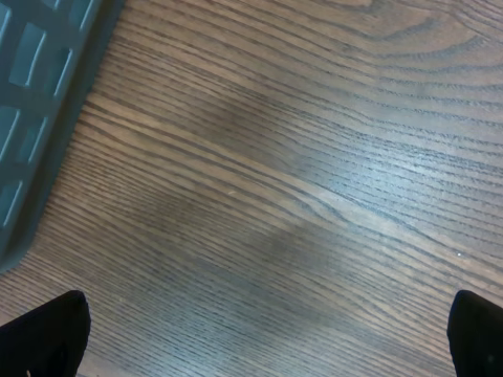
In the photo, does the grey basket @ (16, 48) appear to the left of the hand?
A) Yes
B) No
A
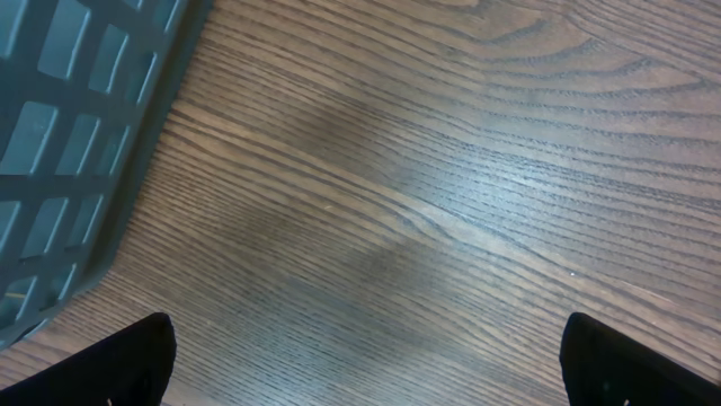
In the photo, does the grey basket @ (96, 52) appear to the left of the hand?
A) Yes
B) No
A
